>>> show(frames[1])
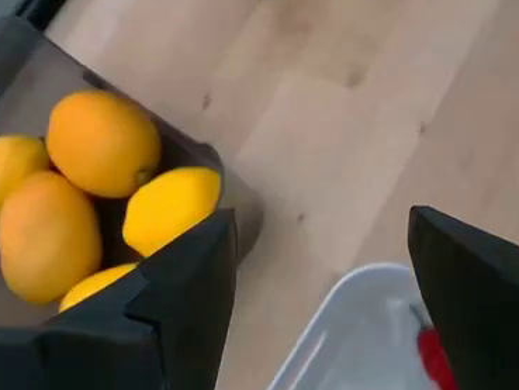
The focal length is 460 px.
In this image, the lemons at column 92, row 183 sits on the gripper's left.
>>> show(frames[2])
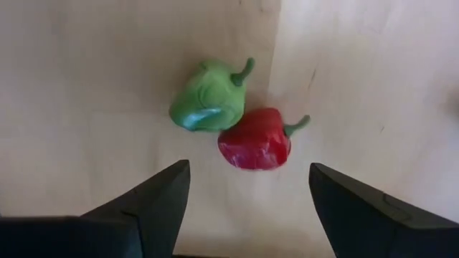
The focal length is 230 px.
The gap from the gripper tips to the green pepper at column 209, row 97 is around four centimetres.
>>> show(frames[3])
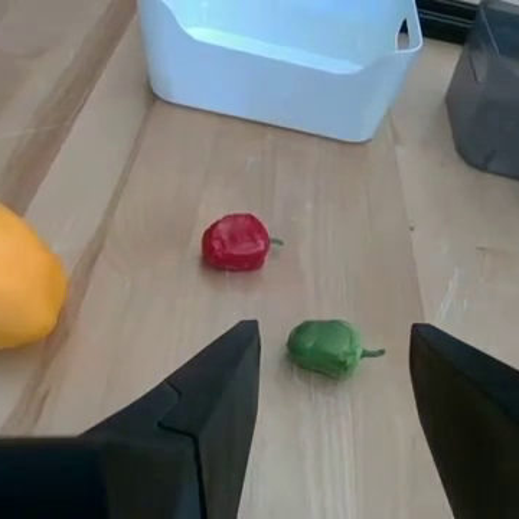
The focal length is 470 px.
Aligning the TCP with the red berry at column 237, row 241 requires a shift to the left.
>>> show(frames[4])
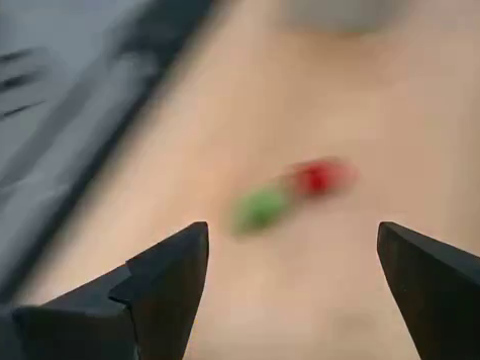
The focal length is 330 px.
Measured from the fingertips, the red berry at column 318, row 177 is fifteen centimetres away.
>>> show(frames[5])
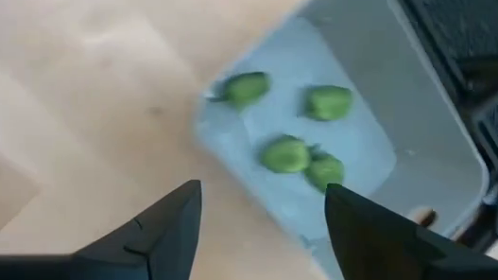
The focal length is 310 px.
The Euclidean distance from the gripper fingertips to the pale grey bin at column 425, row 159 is twenty-two centimetres.
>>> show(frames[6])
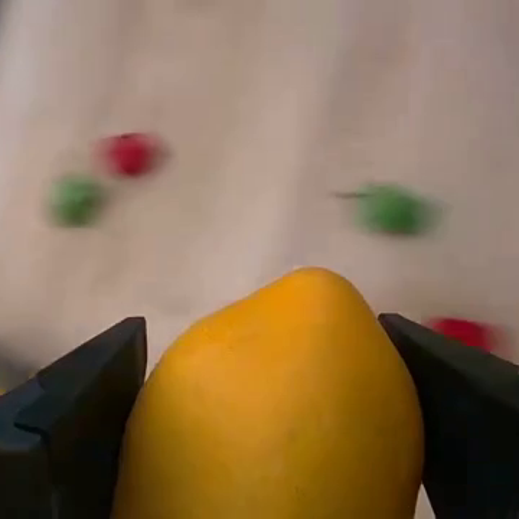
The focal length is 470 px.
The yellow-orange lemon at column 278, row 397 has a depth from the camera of seven centimetres.
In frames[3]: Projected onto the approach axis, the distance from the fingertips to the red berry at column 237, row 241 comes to fifteen centimetres.
